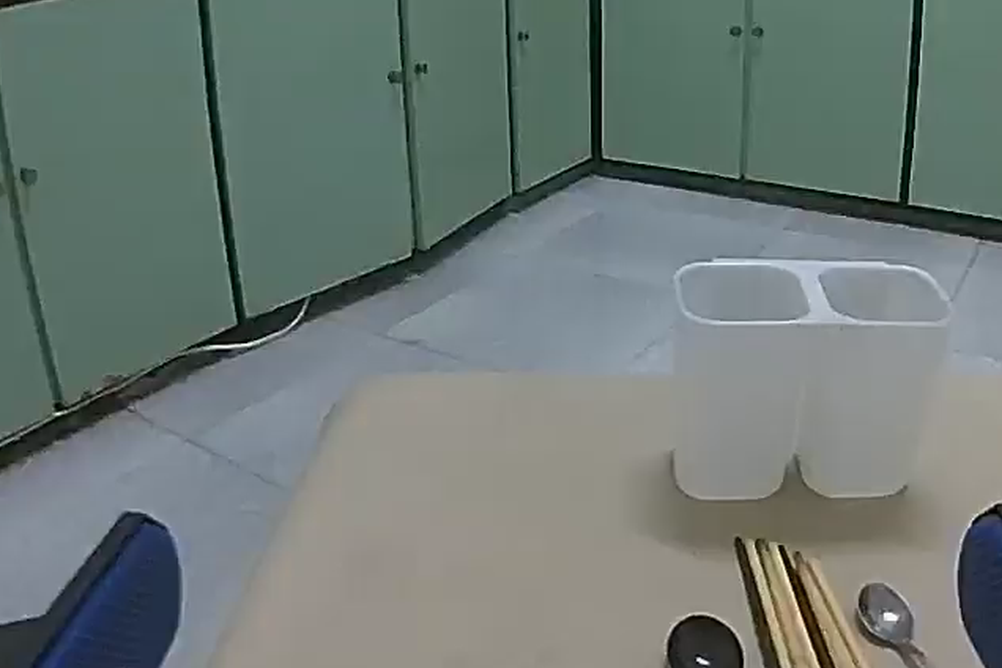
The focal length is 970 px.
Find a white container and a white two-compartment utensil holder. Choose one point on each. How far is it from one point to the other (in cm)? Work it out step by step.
White container: pixel (722, 342), depth ~ 49.3 cm
White two-compartment utensil holder: pixel (809, 363), depth ~ 50.2 cm
Gap across the image ~ 5.1 cm
Depth gap = 50.2 - 49.3 = 0.9 cm
Straight-line distance = sqrt(gap across the image**2 + depth gap**2) = sqrt(5.1**2 + 0.9**2) = 5.2 cm
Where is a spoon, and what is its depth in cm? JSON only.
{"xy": [887, 619], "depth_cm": 43.5}
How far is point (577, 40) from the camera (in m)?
2.718
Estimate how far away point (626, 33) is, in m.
2.732
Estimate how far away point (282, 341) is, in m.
1.889
